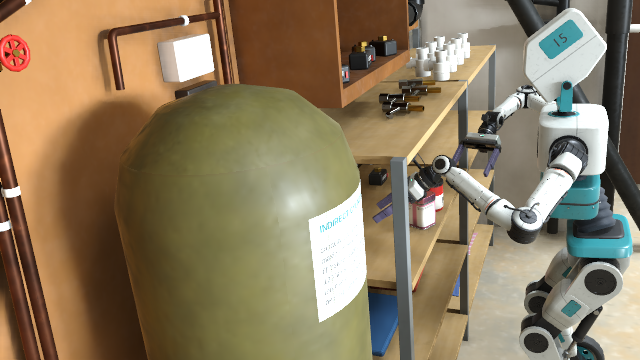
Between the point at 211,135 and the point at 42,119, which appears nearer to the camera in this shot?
the point at 211,135

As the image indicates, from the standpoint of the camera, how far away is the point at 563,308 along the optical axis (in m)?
2.039

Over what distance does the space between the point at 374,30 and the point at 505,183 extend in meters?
2.109

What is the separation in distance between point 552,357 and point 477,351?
0.658 meters

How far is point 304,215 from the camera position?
2.863 ft

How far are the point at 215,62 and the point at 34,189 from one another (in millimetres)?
629

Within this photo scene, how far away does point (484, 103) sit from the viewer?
3.759m

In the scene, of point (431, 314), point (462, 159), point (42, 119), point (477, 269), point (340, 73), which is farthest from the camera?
point (477, 269)

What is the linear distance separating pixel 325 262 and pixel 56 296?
20.02 inches

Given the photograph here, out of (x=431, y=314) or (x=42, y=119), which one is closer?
(x=42, y=119)

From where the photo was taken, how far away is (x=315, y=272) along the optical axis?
2.986 feet

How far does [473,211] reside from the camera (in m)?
3.009

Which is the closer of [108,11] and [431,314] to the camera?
[108,11]

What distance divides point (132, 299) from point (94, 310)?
110mm

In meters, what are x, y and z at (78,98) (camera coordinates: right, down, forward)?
(-0.446, -0.151, 1.079)

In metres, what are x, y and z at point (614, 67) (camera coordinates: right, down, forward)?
(1.657, -0.633, 3.290)

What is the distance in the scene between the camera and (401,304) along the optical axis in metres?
1.659

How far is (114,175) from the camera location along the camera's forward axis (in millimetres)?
1176

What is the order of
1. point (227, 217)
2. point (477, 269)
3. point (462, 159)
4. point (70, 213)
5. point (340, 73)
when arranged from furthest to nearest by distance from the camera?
point (477, 269) > point (462, 159) > point (340, 73) > point (70, 213) > point (227, 217)

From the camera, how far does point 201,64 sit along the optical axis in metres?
1.352

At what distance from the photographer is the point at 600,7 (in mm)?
3331

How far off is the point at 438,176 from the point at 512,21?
211.4 cm

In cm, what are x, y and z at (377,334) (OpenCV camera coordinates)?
(20.0, 53.8, 203.4)
